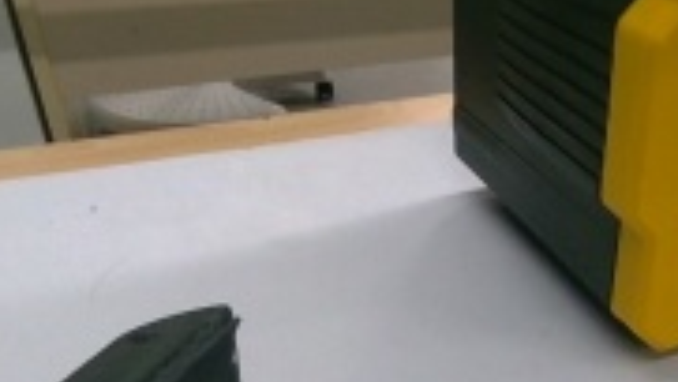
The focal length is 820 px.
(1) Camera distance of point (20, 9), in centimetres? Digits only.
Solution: 135.3
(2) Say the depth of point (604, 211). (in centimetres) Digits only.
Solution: 24.0
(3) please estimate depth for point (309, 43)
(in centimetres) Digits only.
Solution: 149.2
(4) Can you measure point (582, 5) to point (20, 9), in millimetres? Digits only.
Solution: 1248
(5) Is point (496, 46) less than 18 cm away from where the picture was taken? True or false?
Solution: false
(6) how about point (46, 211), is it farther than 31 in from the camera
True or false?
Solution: false
